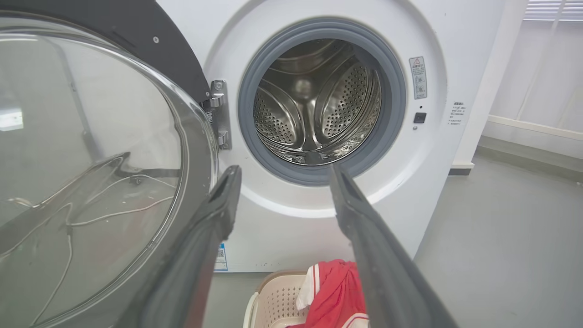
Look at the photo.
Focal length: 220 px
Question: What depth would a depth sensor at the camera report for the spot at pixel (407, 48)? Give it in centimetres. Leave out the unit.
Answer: 40.7

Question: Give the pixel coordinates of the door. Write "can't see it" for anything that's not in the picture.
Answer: (90, 159)

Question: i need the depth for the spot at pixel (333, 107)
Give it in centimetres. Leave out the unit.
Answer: 82.3

